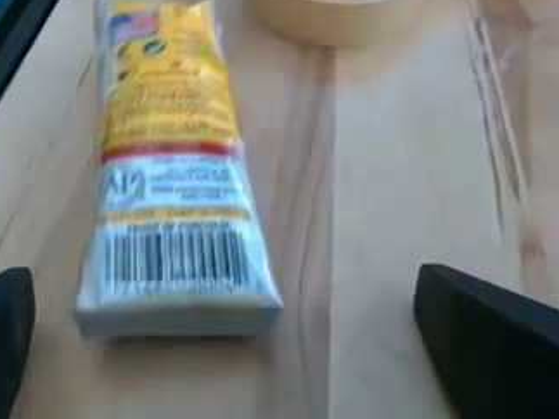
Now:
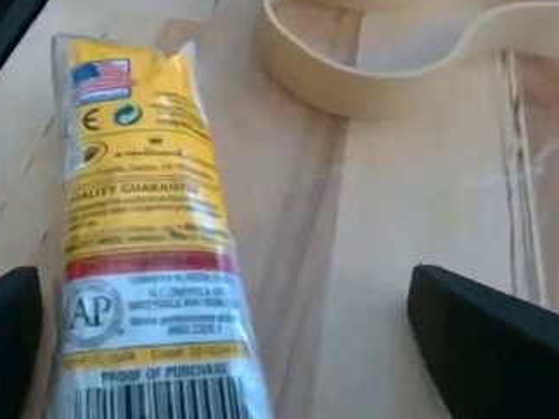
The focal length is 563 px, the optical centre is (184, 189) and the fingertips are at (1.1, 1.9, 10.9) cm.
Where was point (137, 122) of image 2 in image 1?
[162, 51]
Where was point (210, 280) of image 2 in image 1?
[218, 163]
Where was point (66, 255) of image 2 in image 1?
[102, 150]
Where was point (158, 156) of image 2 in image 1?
[178, 74]
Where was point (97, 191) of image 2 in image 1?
[128, 99]
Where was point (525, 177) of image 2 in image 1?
[492, 73]
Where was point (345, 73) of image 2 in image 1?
[327, 4]
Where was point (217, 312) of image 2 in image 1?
[223, 185]
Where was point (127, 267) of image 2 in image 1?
[149, 152]
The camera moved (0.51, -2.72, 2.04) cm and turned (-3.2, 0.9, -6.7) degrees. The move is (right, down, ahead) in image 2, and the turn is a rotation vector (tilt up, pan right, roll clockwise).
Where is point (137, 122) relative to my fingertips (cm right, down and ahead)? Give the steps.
Match in image 1: (162, 51)
Lens distortion: small
Corrected for the turn = (162, 51) rotated by (3.2, -0.9, 6.7) degrees = (171, 15)
Parallax in y = 15 - 122 = -107 px
Pixels from centre = 15 - 189 = -174 px
Depth = (focal length * move down - pixels from centre * move ahead) / parallax = (563 * (-2.72) - (-174) * 2.04) / (-107) = (-1531.36 - (-354.96)) / (-107) = -1176.4 / (-107) = 11.0 cm
Right of the camera = (x - centre x) * depth / focal length = (137 - 184) * 11.0 / 563 = -0.9 cm
Down from the camera = (y - centre y) * depth / focal length = (122 - 189) * 11.0 / 563 = -1.3 cm
Offset = (right, down, depth) - fingertips = (-0.9, -1.3, 11.0) - (1.1, 1.9, 10.9) = (-2.0, -3.2, 0.1) cm
Between the fingers? no
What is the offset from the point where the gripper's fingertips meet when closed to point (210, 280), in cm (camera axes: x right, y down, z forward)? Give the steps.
Match in image 1: (218, 163)
Lens distortion: small
Corrected for the turn = (218, 163) rotated by (3.2, -0.9, 6.7) degrees = (214, 135)
Parallax in y = 135 - 280 = -145 px
Pixels from centre = 135 - 189 = -54 px
Depth = (focal length * move down - pixels from centre * move ahead) / parallax = (563 * (-2.72) - (-54) * 2.04) / (-145) = (-1531.36 - (-110.16)) / (-145) = -1421.2 / (-145) = 9.8 cm
Right of the camera = (x - centre x) * depth / focal length = (210 - 184) * 9.8 / 563 = 0.5 cm
Down from the camera = (y - centre y) * depth / focal length = (280 - 189) * 9.8 / 563 = 1.6 cm
Offset = (right, down, depth) - fingertips = (0.5, 1.6, 9.8) - (1.1, 1.9, 10.9) = (-0.6, -0.3, -1.1) cm
Between the fingers? yes
